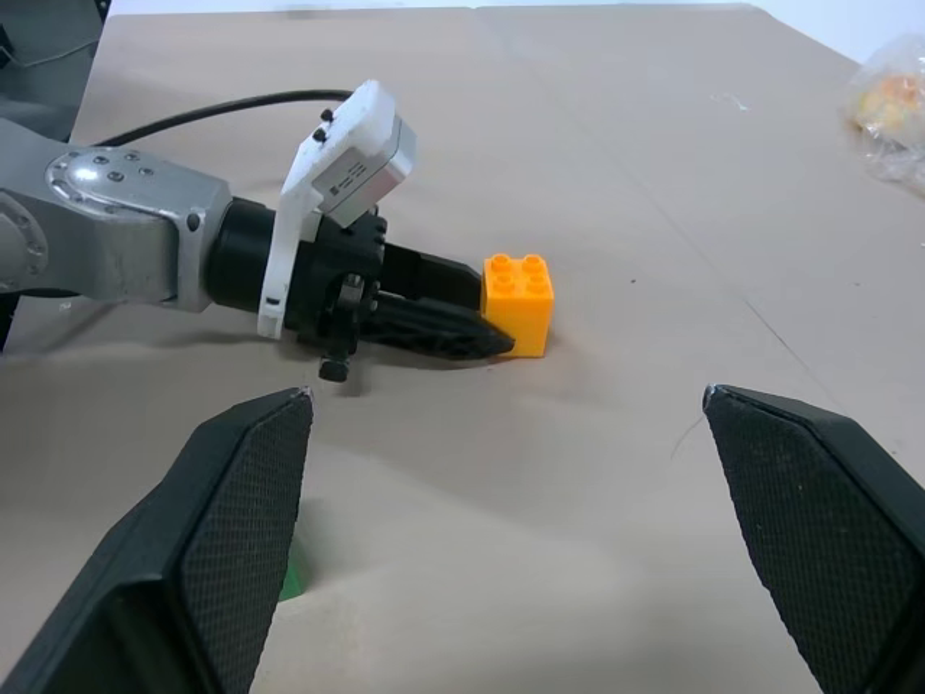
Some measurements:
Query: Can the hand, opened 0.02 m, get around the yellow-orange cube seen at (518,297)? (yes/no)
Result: No.
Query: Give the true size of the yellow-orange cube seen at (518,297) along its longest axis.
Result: Best guess, 0.05 m.
